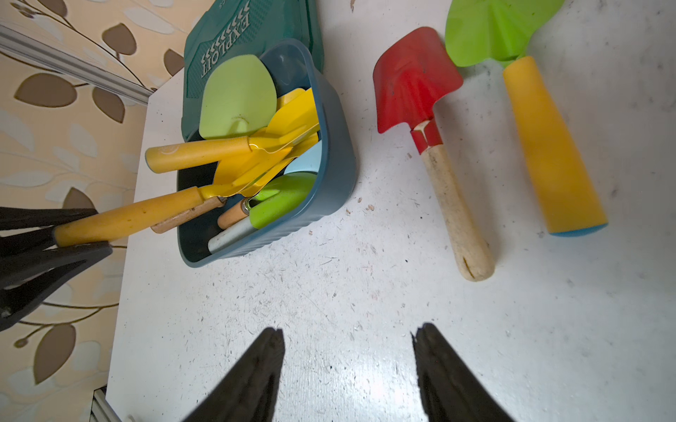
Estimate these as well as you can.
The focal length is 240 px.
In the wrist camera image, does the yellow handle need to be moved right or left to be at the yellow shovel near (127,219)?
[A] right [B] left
[B] left

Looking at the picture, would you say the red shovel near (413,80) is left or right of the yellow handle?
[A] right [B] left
[B] left

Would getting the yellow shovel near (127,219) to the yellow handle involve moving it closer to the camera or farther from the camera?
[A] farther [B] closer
[B] closer

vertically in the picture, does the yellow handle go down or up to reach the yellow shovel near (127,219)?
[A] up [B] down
[B] down

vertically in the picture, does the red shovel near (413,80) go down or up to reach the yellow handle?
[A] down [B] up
[A] down

